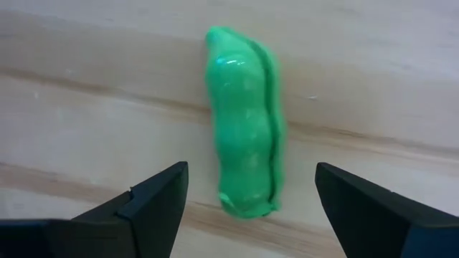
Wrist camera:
The z-distance from the camera to the green pea pod near (245, 122) is 0.103 m.
The end effector points straight at the green pea pod near (245, 122) after shifting 0.004 m left and 0.024 m up.
